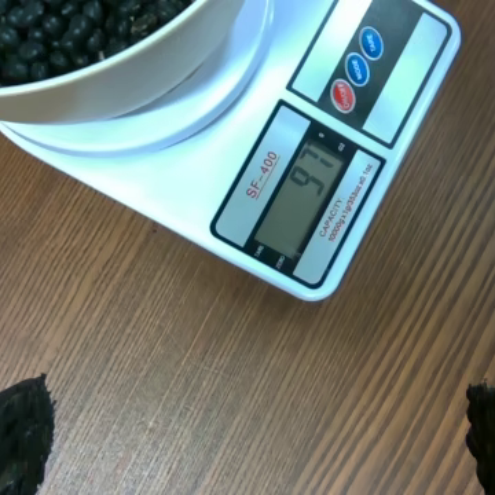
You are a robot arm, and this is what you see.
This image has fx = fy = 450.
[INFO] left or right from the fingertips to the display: Right.
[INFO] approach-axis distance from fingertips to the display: 12.2cm.
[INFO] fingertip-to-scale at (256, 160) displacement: Left by 0.6cm, up by 2.0cm and forward by 12.4cm.
